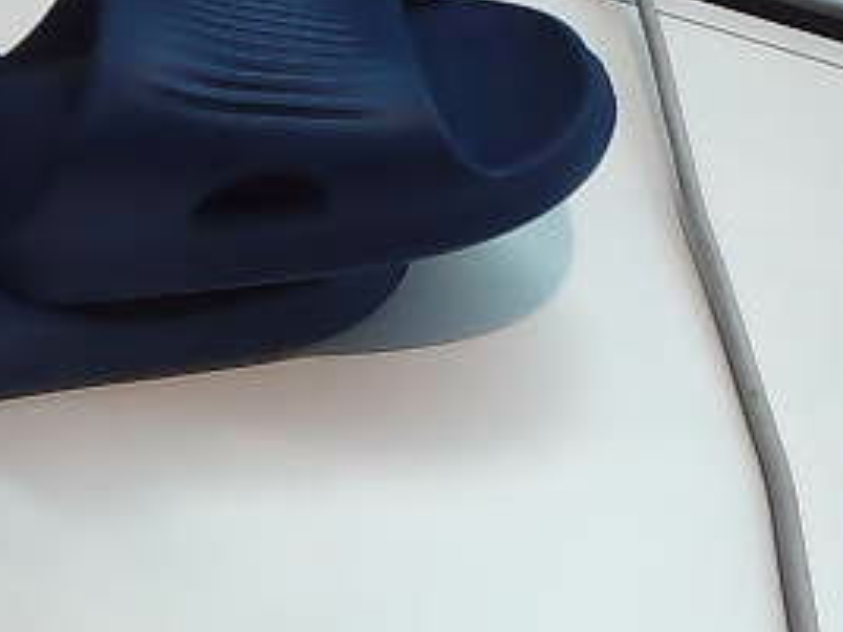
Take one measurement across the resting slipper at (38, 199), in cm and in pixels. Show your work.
Real size ≈ 10.9 cm
Opposite edges: (17, 47), (66, 386)
Apparent size = √((66 - 17)² + (386 - 47)²) = 343 px
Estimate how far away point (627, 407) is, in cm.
43.7
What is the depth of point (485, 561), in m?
0.40
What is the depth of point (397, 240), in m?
0.40
